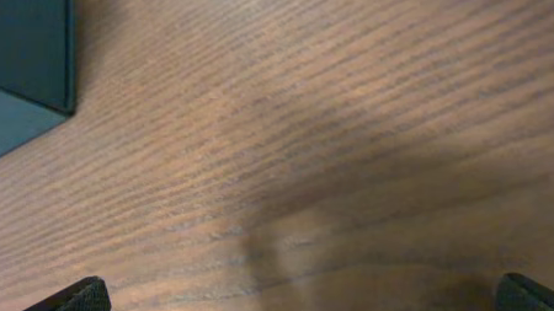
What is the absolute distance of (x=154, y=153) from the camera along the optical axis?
157 mm

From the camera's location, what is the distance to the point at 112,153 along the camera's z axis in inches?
6.65

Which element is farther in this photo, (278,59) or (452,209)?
(278,59)

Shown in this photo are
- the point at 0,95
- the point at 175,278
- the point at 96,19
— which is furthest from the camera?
the point at 96,19

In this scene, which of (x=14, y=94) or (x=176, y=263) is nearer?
(x=176, y=263)

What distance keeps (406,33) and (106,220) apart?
13.0cm

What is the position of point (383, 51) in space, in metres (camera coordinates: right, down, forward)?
(0.033, -0.032, 0.122)

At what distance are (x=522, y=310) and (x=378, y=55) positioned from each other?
0.079m

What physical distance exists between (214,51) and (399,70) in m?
0.073

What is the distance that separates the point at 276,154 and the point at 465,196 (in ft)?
0.193

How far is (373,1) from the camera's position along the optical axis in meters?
0.129

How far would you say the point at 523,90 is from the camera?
0.100m

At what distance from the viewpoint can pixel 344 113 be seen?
0.404 feet

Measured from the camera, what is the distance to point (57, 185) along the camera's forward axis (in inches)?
7.10

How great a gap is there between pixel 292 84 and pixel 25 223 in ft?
0.457

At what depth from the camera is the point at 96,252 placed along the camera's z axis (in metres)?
0.158

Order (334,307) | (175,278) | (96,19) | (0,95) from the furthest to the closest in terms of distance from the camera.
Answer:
(96,19) → (0,95) → (175,278) → (334,307)

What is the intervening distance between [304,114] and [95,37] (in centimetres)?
12.4

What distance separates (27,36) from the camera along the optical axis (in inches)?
7.21

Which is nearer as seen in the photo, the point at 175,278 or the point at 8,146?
the point at 175,278

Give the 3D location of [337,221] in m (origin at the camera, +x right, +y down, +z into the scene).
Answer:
(0.018, 0.019, 0.115)

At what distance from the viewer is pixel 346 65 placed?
0.417 ft

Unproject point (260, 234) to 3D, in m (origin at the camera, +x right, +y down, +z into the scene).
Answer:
(-0.005, 0.025, 0.126)
